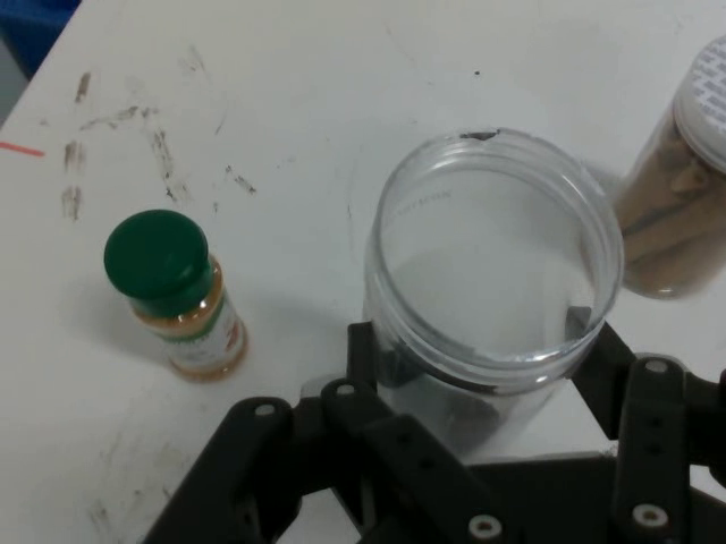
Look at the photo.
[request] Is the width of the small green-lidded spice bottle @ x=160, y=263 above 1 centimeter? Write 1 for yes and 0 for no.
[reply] 1
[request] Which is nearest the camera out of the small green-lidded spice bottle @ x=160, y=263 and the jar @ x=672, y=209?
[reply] The small green-lidded spice bottle, it seems.
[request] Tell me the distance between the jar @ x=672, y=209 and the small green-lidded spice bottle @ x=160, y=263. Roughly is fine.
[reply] It comes to 21 centimeters.
